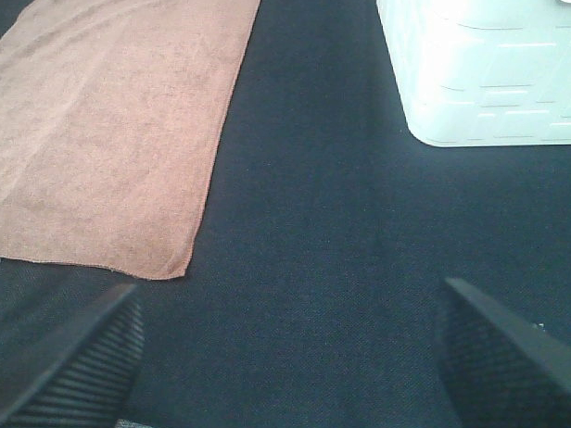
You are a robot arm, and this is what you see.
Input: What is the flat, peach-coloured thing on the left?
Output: It is a piece of cloth, perhaps a towel.
Input: closer one? the point at (316, 307) / the point at (163, 152)
Output: the point at (316, 307)
Input: Which one is closer up, the point at (307, 32) or the point at (564, 97)?
Output: the point at (564, 97)
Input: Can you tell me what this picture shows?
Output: A peach cloth and a pale plastic bin with slotted sides rest on a dark navy fabric surface, with two blurry gripper fingers spread apart at the bottom corners.
Input: Of the point at (243, 56) and the white bin at (479, 71), which sits deeper in the scene?
Output: the point at (243, 56)
Input: What distance separates the point at (304, 197) from the camera?
Output: 17.6 in
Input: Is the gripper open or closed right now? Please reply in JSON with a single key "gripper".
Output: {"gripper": "open"}
